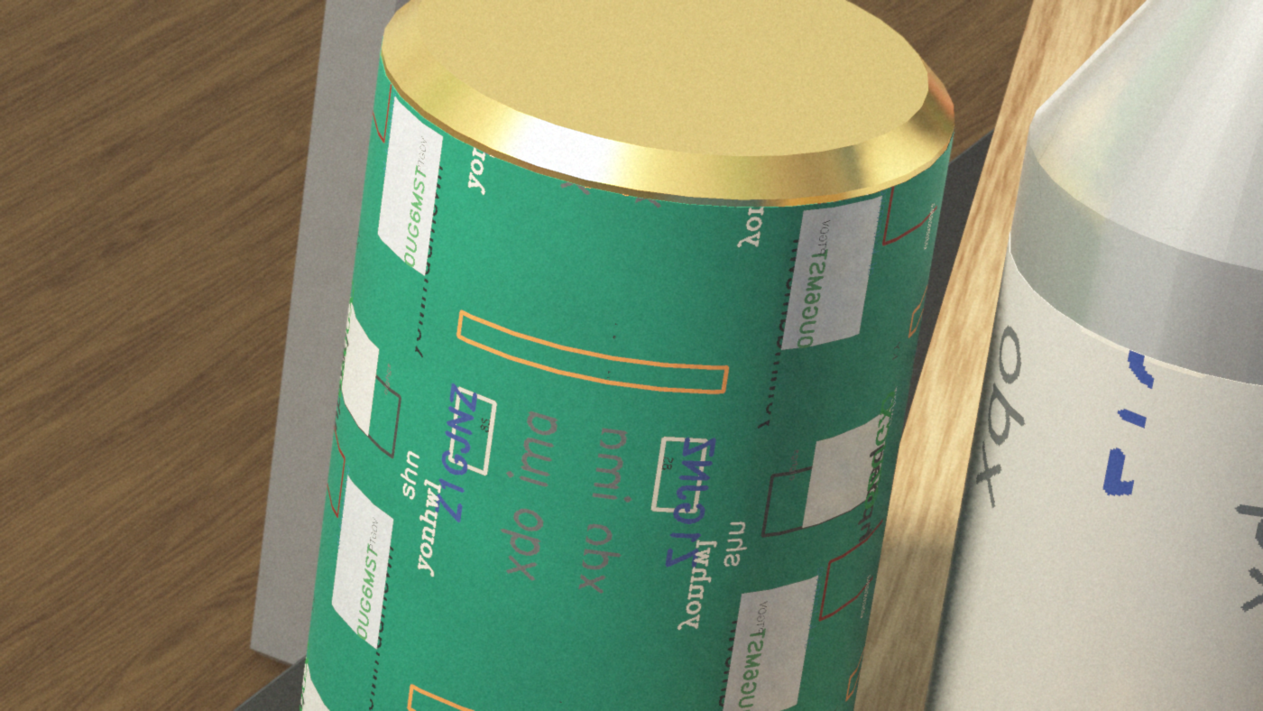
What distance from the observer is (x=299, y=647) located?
2387 millimetres

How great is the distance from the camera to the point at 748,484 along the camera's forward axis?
68.8cm

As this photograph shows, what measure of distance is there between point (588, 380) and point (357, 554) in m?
0.049

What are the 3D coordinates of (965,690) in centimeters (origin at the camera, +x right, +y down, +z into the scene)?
(4.4, 4.4, 71.4)

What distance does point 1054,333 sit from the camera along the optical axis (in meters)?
0.687

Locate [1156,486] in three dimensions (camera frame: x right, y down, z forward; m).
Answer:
(0.066, 0.016, 0.683)

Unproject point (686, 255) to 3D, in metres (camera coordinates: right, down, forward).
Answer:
(0.007, -0.012, 0.670)

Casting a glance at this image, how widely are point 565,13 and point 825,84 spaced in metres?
0.036

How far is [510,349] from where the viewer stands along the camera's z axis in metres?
0.680

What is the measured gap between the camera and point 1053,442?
0.691m

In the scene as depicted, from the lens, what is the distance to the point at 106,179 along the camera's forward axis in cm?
283.0

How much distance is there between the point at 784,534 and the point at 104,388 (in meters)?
1.940

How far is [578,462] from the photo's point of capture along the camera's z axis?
683 millimetres

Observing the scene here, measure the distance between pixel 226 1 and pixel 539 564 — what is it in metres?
2.395

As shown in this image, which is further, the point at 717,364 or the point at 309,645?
the point at 309,645

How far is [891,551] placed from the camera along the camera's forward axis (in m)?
0.821

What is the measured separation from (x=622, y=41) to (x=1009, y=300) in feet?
0.195

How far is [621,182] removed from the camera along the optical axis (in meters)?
0.667

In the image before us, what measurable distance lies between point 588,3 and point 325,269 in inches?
63.35
